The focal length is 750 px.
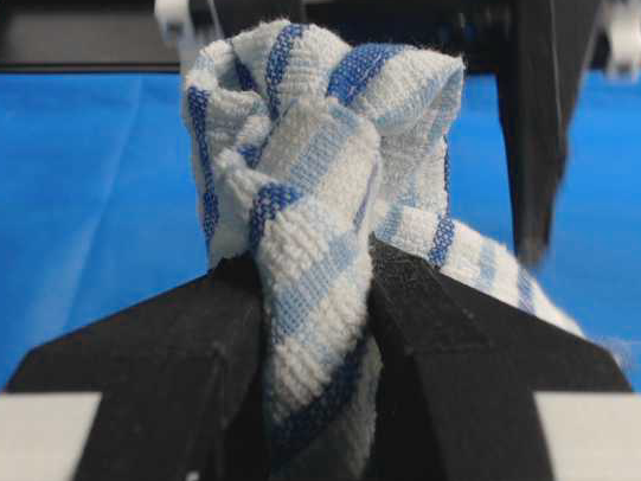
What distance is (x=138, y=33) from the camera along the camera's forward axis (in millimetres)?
768

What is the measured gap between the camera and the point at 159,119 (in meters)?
0.65

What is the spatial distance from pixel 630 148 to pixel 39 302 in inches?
17.88

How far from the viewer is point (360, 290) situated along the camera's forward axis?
0.12 m

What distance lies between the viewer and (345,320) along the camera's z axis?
0.375 feet

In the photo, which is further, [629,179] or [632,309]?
[629,179]

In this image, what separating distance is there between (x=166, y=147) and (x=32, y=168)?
0.349 feet

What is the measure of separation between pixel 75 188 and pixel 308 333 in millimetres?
503

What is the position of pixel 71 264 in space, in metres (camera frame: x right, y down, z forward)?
(-0.171, 0.017, 0.516)

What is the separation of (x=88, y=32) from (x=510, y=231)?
493mm

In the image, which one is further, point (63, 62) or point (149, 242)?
point (63, 62)

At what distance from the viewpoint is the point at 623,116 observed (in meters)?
0.62

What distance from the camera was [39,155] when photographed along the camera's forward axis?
2.003 feet

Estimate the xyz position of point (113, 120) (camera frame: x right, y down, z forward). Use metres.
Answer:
(-0.178, -0.104, 0.646)

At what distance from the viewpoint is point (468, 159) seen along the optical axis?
589 mm

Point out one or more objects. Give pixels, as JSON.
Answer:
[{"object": "towel", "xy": [309, 183]}]

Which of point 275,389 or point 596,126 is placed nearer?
point 275,389

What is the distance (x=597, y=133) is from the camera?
0.61 m
